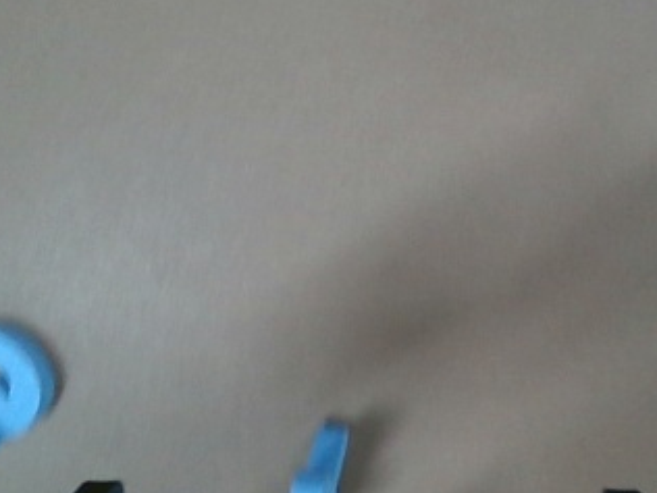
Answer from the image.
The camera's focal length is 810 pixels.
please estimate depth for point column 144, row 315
around 222 mm
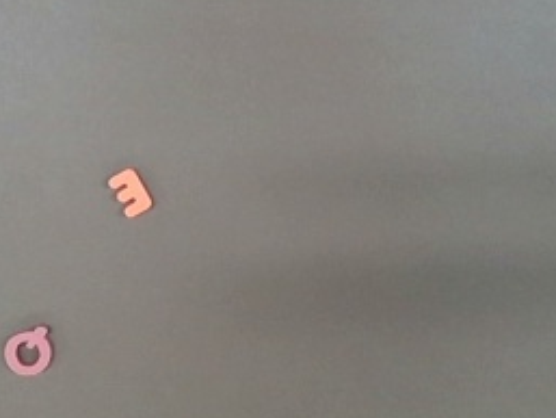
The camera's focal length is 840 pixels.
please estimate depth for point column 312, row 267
around 623 mm
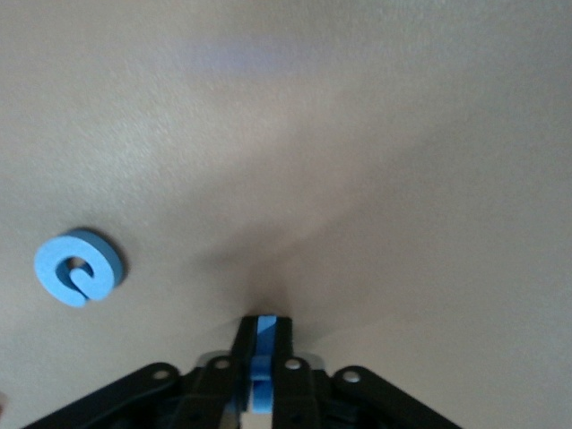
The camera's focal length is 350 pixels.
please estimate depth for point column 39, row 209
around 141 mm
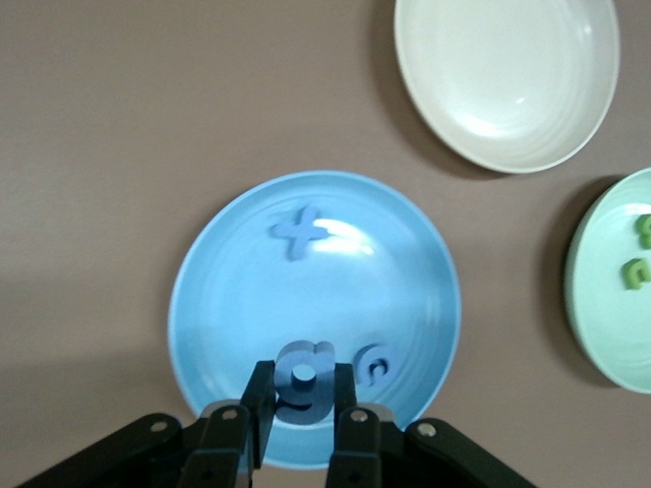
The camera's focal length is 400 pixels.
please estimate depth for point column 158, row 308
around 257 mm
